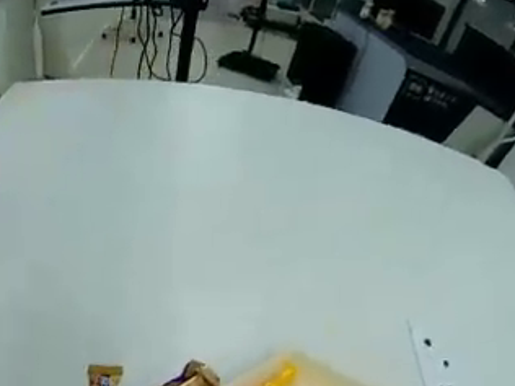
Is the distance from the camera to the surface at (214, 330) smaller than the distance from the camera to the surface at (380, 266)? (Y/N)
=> Y.
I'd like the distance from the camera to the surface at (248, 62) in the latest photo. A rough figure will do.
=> Roughly 272cm.
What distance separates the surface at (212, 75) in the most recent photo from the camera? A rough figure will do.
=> Roughly 255cm.
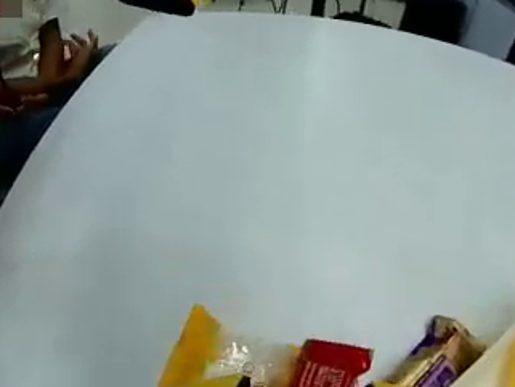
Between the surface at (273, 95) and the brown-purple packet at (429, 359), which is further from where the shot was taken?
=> The surface at (273, 95).
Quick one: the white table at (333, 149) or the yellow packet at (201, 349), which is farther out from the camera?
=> The white table.
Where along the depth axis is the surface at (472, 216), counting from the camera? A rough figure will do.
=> Roughly 23cm.
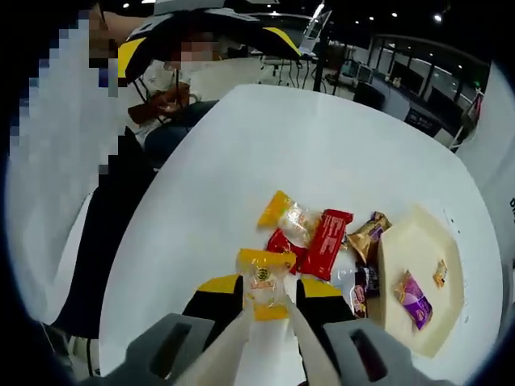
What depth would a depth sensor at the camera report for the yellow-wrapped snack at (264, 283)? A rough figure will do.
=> Roughly 13cm.
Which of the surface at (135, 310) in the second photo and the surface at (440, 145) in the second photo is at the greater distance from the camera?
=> The surface at (440, 145) in the second photo.
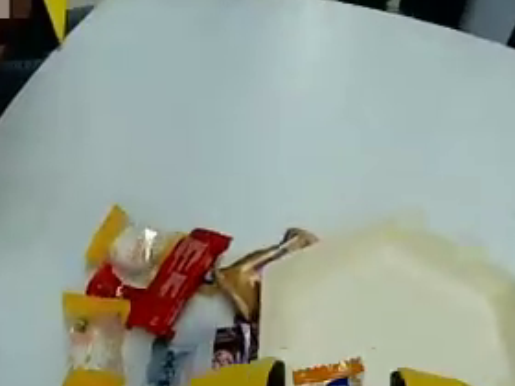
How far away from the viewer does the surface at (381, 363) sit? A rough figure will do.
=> Roughly 24cm.
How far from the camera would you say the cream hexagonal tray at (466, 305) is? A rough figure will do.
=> Roughly 26cm.
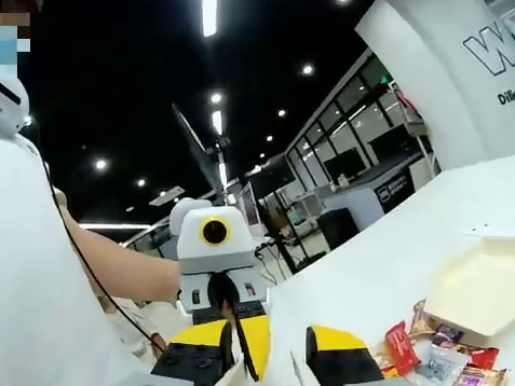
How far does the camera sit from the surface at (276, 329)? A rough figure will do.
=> Roughly 45cm.
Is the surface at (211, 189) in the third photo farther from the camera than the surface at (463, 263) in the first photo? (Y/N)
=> N.
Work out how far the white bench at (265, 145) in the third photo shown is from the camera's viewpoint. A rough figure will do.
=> Roughly 29cm.
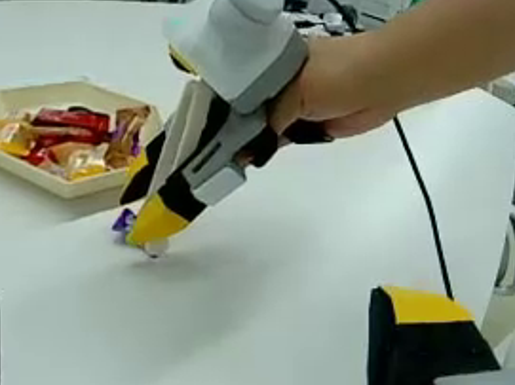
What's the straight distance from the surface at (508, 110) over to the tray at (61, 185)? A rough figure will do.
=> Roughly 170cm.
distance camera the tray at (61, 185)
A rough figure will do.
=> Roughly 30cm.
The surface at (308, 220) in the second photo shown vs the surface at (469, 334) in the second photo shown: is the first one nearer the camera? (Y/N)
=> N.
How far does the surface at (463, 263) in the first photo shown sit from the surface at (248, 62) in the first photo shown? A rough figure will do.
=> Roughly 259cm.
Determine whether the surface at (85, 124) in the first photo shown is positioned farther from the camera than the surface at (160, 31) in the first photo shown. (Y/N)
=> N.
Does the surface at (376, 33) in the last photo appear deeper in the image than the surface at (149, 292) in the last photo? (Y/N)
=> N.
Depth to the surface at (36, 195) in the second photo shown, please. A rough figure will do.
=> Roughly 24cm.
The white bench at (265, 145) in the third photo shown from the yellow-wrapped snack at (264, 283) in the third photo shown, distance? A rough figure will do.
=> Roughly 22cm.
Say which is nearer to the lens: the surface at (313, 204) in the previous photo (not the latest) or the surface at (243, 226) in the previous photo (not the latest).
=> The surface at (243, 226) in the previous photo (not the latest).
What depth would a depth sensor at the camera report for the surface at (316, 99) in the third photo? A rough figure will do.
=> Roughly 46cm.
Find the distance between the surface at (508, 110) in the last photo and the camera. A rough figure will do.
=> Roughly 143cm.
